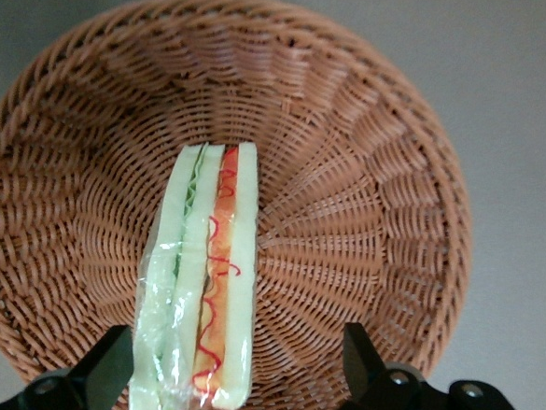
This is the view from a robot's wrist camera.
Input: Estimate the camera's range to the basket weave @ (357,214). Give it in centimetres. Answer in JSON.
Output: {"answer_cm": 25}
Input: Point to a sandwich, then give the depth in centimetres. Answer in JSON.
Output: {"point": [203, 278], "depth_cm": 18}
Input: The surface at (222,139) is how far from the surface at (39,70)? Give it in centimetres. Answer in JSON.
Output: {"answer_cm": 11}
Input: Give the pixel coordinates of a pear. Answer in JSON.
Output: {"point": null}
